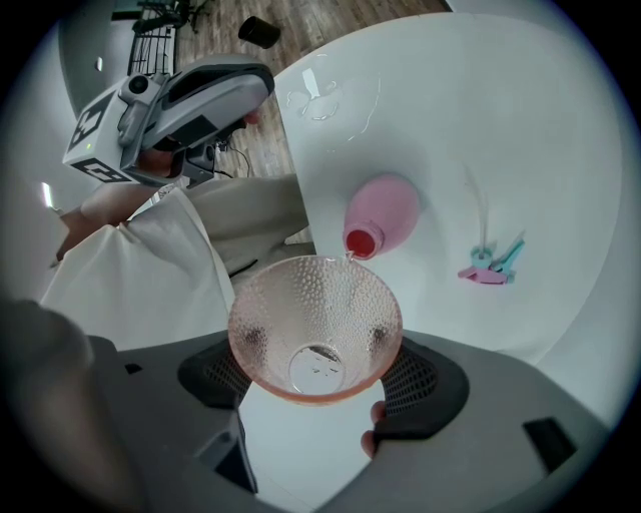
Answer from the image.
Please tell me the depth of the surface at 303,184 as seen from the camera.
26.4 centimeters

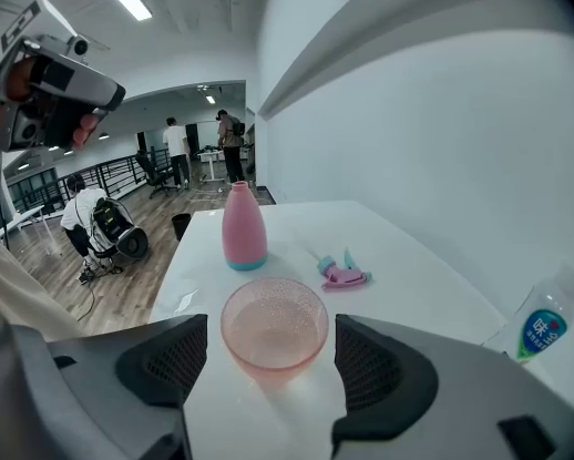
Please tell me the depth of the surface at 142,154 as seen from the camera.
252.8 centimeters

